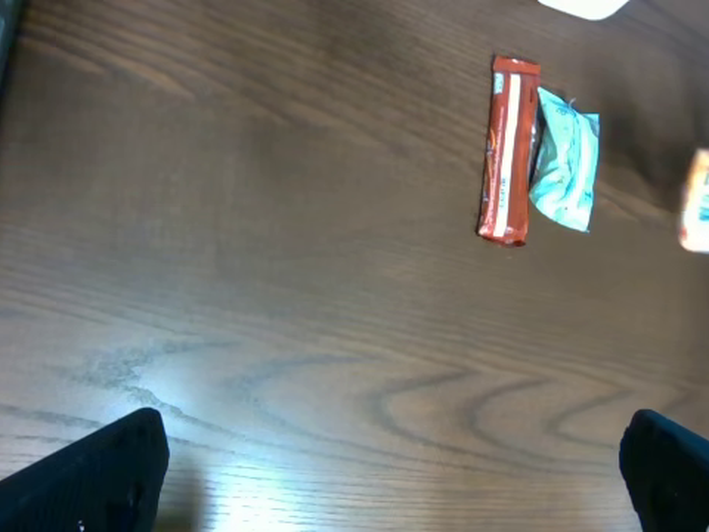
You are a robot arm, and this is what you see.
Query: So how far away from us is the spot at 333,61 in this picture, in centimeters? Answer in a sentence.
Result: Measured from the camera, the spot at 333,61 is 40.9 cm away.
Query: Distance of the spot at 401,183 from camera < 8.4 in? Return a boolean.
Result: false
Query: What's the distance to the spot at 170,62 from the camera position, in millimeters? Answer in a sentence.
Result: The distance between the lens and the spot at 170,62 is 378 mm.
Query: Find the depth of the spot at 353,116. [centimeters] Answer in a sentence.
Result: The distance between the lens and the spot at 353,116 is 41.3 cm.
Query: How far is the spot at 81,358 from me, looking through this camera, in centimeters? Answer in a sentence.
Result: Seen from the camera, the spot at 81,358 lies at a depth of 36.6 cm.
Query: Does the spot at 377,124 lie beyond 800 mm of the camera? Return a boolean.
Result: false
